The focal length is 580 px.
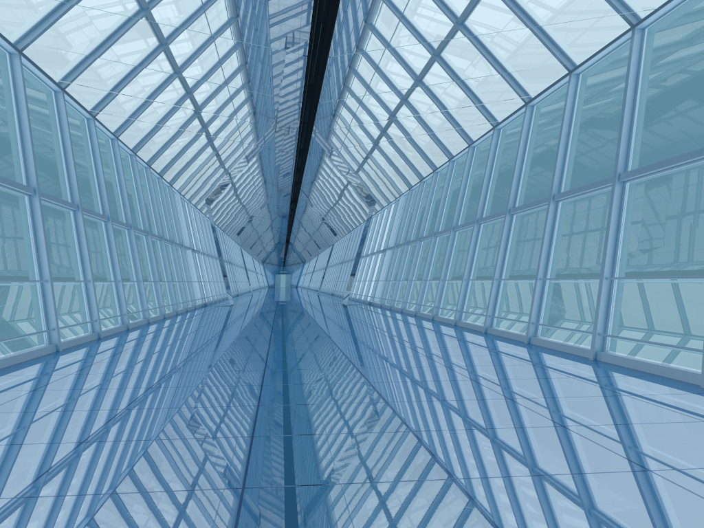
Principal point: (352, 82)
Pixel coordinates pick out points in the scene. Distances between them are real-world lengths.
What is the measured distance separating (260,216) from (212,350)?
63.1ft

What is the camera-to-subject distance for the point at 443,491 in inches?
105

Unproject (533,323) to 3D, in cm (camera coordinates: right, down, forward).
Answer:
(280, 373, 901)

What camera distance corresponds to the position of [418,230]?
33052mm

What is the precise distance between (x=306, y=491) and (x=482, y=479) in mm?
849

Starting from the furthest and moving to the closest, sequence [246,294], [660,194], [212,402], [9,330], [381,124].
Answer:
[246,294] > [660,194] > [9,330] > [381,124] > [212,402]

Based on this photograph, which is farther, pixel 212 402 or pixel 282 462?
pixel 212 402

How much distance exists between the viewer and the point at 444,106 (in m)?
11.1

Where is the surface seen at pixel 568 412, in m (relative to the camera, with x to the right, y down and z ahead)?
(1.57, 2.40, 4.22)

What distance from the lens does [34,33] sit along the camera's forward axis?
27.6 feet

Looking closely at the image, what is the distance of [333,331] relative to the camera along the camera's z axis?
36.7ft

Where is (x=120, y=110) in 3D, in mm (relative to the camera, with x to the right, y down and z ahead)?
(-4785, 574, 12040)

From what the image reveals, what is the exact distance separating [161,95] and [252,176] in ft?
22.7

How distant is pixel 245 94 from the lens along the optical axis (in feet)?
30.4

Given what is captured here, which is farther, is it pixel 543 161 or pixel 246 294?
pixel 246 294

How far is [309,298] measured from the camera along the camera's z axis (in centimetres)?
3476

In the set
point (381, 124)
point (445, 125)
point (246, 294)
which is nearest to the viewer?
point (381, 124)

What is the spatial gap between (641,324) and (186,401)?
3629 centimetres

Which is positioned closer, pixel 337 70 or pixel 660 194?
pixel 337 70

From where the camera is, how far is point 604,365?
658 centimetres

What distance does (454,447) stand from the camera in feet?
11.0

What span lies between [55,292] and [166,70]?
64.4ft

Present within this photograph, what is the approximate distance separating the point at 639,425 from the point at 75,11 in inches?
280
